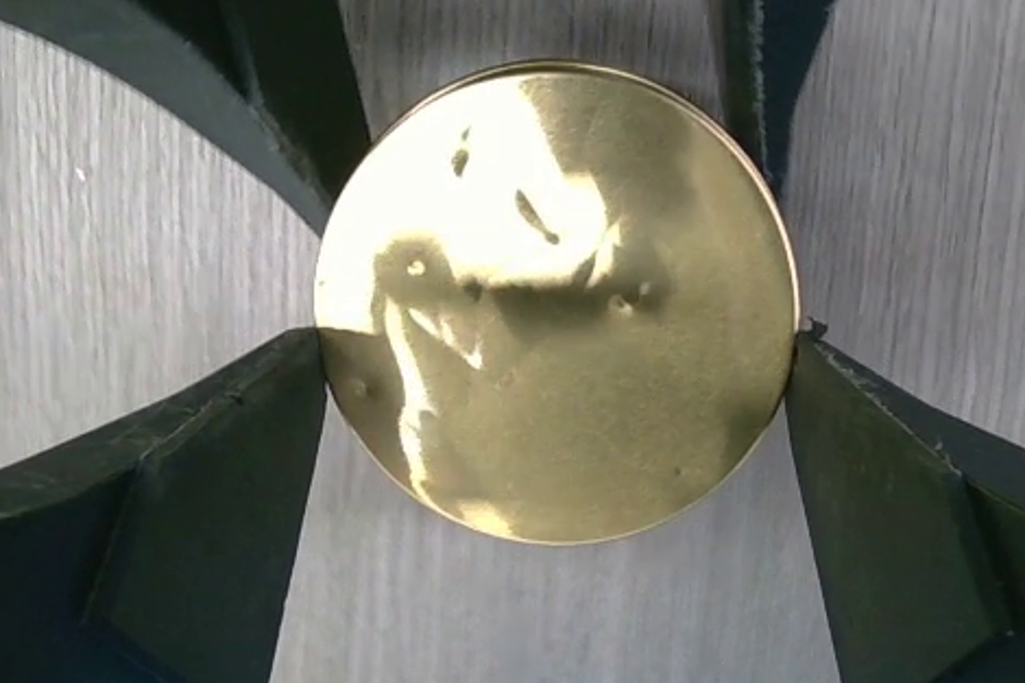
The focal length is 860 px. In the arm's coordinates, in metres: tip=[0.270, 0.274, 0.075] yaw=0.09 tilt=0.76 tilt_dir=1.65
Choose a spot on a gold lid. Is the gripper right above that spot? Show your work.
Gold lid: at (561, 302)
Going straight down, the gripper lands at: (556, 362)
Gap right in the image: about 0.001 m
Gap up in the image: about 0.012 m
Image right, in the arm's axes = (cos(yaw), sin(yaw)) = (cos(0.09), sin(0.09)) = (0.996, 0.090)
Image up, in the arm's axes = (-sin(yaw), cos(yaw)) = (-0.090, 0.996)
Move = gap right * image right + gap up * image up = 0.001 * (0.996, 0.090) + 0.012 * (-0.090, 0.996) = (0.000, 0.012) m
Goal = tip + move = (0.270, 0.274) + (0.000, 0.012) = (0.270, 0.286) m
Length of the move = sqrt(0.000^2 + 0.012^2) = 0.012 m
Lined up (within 0.02 m)? 0.012 < 0.02, so yes
